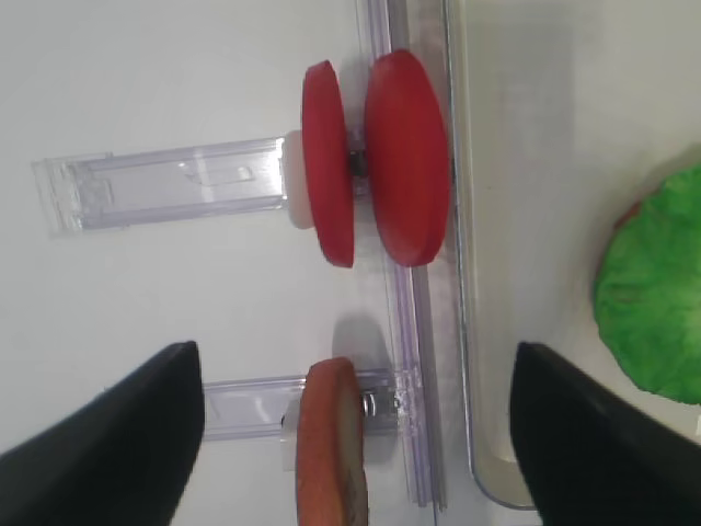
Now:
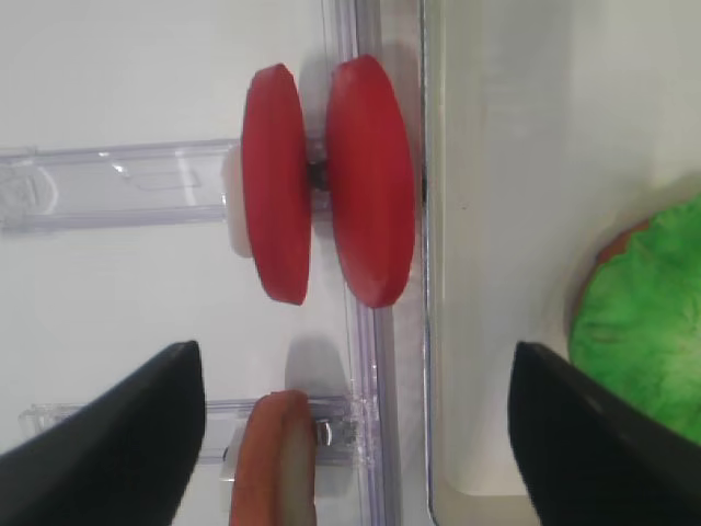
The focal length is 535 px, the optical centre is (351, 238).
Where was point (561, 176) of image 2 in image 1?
[577, 153]
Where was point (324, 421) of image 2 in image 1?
[369, 392]
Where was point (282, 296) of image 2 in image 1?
[336, 259]
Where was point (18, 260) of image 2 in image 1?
[96, 254]
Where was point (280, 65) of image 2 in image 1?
[327, 62]
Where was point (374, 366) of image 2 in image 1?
[413, 337]
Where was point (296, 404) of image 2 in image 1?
[345, 372]
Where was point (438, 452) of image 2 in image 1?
[477, 417]
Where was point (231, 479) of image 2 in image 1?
[294, 438]
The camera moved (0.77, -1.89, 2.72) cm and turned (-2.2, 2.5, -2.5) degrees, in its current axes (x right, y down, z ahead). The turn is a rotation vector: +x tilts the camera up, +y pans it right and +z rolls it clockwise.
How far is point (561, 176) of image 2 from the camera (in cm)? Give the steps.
In image 1: (577, 153)
Lens distortion: small
Corrected for the turn = (577, 153) rotated by (2.2, -2.5, 2.5) degrees = (555, 143)
Disparity in y = 143 - 176 = -33 px
Pixels from centre = 143 - 238 = -95 px
Depth = (focal length * move down - pixels from centre * move ahead) / disparity = (535 * (-1.89) - (-95) * 2.72) / (-33) = (-1011.15 - (-258.4)) / (-33) = -752.75 / (-33) = 22.8 cm
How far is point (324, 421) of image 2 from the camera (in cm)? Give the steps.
In image 1: (369, 392)
Lens distortion: small
Corrected for the turn = (369, 392) rotated by (2.2, -2.5, 2.5) degrees = (339, 370)
Disparity in y = 370 - 421 = -51 px
Pixels from centre = 370 - 238 = 132 px
Depth = (focal length * move down - pixels from centre * move ahead) / disparity = (535 * (-1.89) - 132 * 2.72) / (-51) = (-1011.15 - 359.04) / (-51) = -1370.19 / (-51) = 26.9 cm
